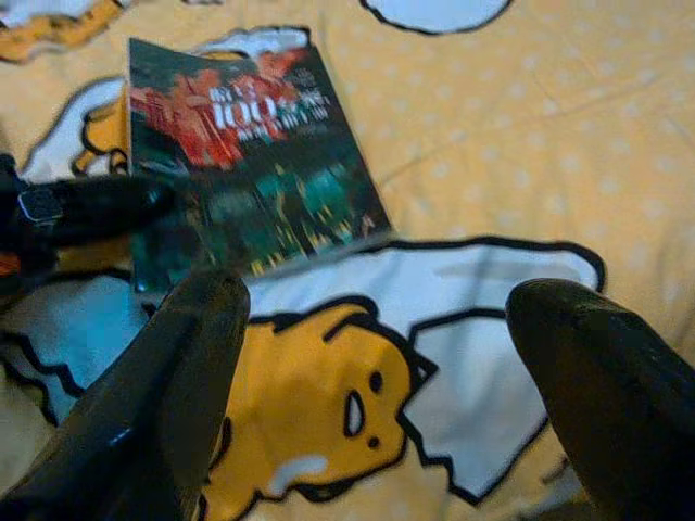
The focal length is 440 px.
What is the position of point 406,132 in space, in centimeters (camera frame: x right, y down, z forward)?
(3.8, -7.9, 27.9)

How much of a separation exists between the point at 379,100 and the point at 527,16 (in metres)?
0.139

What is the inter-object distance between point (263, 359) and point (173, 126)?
0.545ft

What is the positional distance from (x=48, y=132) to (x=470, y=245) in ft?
1.022

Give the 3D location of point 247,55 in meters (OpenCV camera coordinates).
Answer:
(-0.080, -0.164, 0.356)

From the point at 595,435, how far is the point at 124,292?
0.240 m

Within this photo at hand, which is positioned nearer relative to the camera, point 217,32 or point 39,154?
point 39,154

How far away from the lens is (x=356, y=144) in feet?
0.915

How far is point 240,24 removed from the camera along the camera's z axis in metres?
0.396

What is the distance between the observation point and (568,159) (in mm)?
252

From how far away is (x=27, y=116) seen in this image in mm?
345

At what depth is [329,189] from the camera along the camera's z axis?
10.26 inches

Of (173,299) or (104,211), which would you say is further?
(104,211)

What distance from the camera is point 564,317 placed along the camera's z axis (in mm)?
81

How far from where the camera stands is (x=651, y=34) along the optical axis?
0.300 m

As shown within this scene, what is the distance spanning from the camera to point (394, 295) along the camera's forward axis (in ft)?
0.755

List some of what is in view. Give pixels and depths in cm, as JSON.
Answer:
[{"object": "book", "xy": [251, 163], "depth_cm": 27.7}]

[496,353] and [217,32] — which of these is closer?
[496,353]
